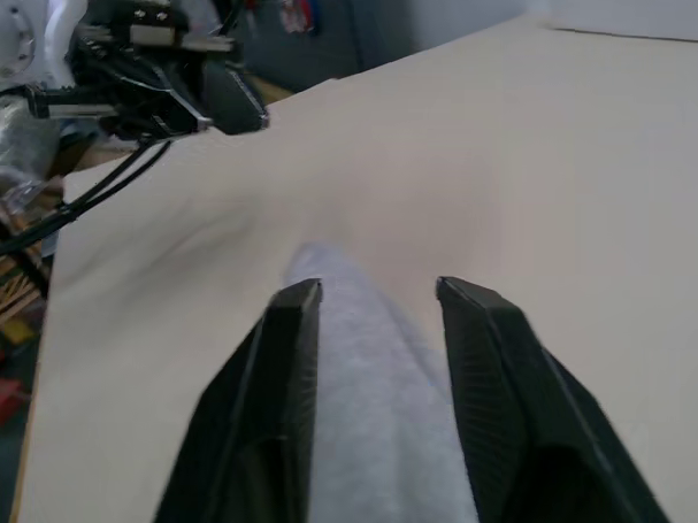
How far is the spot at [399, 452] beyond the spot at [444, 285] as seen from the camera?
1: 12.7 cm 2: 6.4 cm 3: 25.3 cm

2

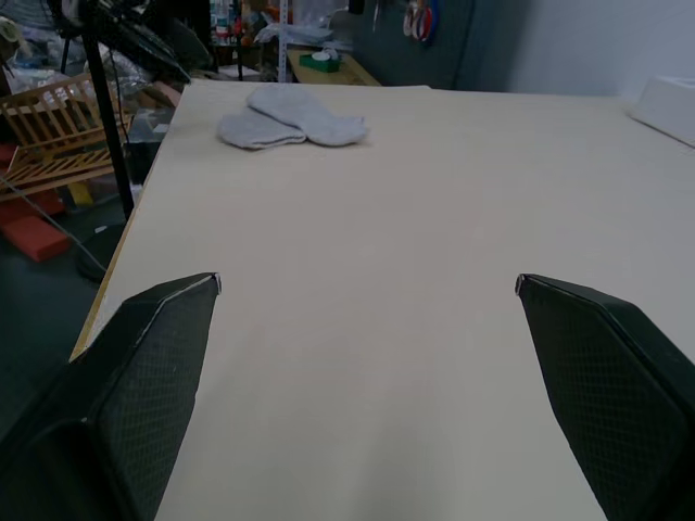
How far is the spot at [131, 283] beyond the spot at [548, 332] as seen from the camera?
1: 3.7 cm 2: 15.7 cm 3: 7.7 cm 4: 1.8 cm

2

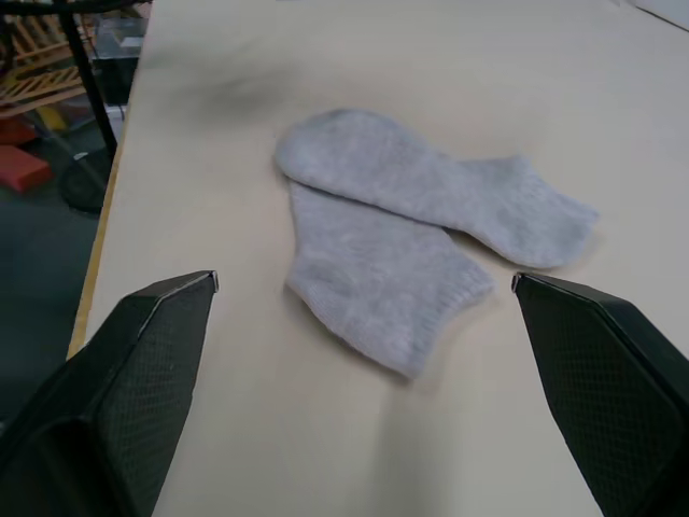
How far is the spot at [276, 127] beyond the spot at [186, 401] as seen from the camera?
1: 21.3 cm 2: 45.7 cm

1

